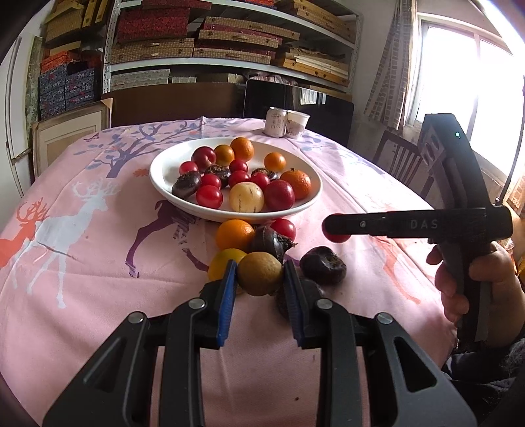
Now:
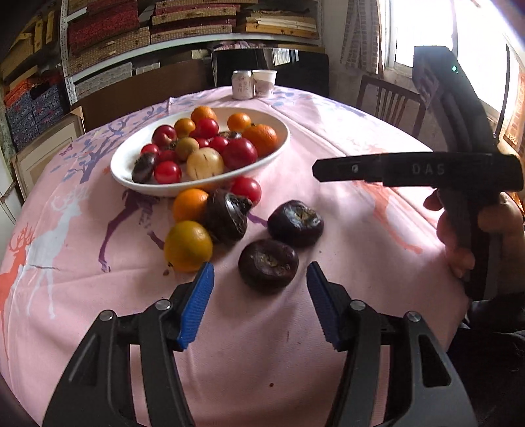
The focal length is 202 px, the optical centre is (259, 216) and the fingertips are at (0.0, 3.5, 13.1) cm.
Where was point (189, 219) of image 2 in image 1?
[236, 247]
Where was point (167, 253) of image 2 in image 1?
[211, 276]
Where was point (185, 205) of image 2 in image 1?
[231, 233]
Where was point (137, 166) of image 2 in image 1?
[181, 181]
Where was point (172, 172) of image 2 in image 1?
[215, 197]
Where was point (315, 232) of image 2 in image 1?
[339, 276]
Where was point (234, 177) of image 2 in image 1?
[275, 216]
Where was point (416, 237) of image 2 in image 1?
[416, 290]
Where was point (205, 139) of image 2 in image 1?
[245, 172]
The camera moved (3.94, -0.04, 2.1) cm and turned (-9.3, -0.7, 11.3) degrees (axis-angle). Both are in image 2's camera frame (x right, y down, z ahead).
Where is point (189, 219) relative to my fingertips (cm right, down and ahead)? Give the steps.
Same point in image 1: (236, 247)
Lens distortion: small
Without the rotation = (236, 247) rotated by (9.3, 0.7, -11.3) degrees = (242, 218)
Shift in x = 242 − 189 = 53 px
Pixels from centre = 242 − 259 = -17 px
Depth = (focal length × move right − pixels from centre × move ahead) / shift = (202 × 3.94 − (-17) × 2.1) / 53 = (795.88 − (-35.7)) / 53 = 831.58 / 53 = 15.7 cm
Right of the camera ≈ -5.7 cm
Down from the camera ≈ 0.2 cm
From the fingertips = (right, down, depth) − fingertips = (-5.7, 0.2, 15.7) − (0.0, 3.5, 13.1) = (-5.7, -3.3, 2.6) cm
Between the fingers? no
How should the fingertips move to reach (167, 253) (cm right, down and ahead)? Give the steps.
Same point in image 1: (211, 276)
Lens distortion: too large to triangulate
Estimated depth ≈ 13.1 cm
Right of the camera ≈ -6.5 cm
Down from the camera ≈ 2.6 cm
From the fingertips = (right, down, depth) − fingertips = (-6.5, 2.6, 13.1) − (0.0, 3.5, 13.1) = (-6.5, -0.9, 0.0) cm
Between the fingers? no
